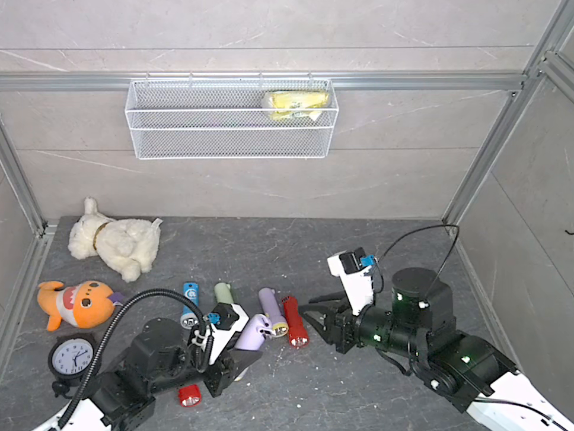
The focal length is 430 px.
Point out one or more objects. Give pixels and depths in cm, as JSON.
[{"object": "yellow item in basket", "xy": [281, 105], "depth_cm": 87.1}, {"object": "white wire basket", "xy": [262, 117], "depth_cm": 91.5}, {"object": "white plush dog", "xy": [129, 247], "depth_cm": 103.7}]
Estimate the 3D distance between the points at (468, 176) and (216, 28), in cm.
75.9
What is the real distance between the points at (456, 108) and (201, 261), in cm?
71.1
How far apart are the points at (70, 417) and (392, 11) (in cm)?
90.8
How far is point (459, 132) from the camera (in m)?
1.047
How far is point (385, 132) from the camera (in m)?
1.051
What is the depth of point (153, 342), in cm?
56.5
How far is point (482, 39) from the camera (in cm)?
89.3
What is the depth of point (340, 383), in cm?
92.9
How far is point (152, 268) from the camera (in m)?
1.129
